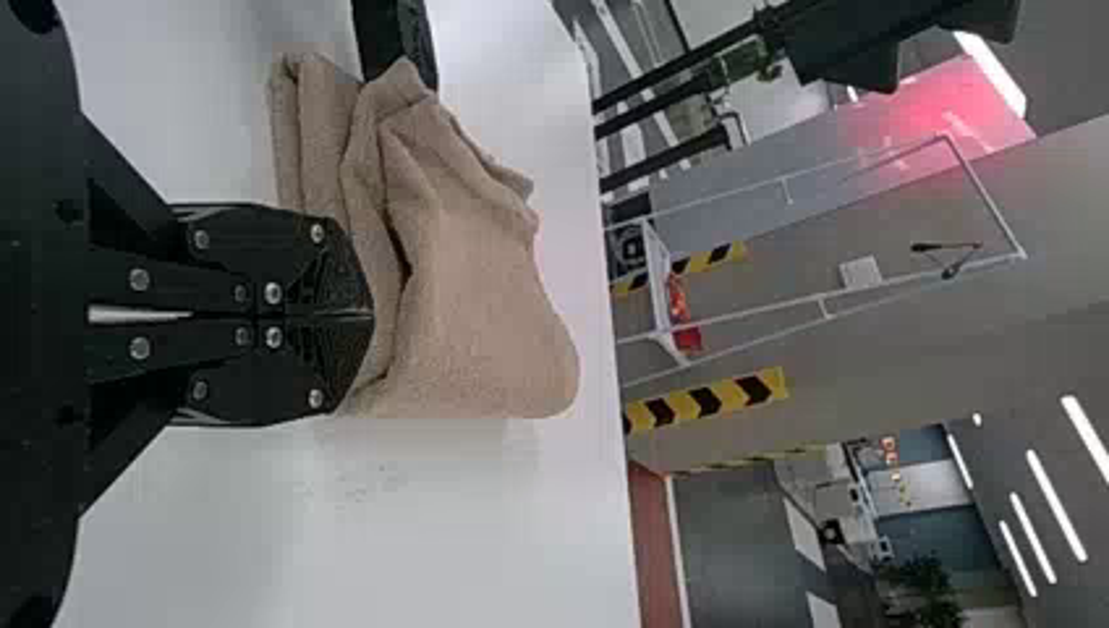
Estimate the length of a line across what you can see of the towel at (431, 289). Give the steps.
True size ≈ 17.5 cm
Endpoints: (376, 82), (465, 416)
Size in the image = √((465 − 376)² + (416 − 82)²) = 346 px
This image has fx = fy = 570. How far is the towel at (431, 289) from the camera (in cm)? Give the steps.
Distance = focal length × true size / size in the image = 570 × 17.5 / 346 = 28.8 cm
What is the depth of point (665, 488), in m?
3.015
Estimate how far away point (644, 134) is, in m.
5.325
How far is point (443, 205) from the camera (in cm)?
31.1
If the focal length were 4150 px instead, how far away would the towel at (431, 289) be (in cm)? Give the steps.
Distance = focal length × true size / size in the image = 4150 × 17.5 / 346 = 209.9 cm
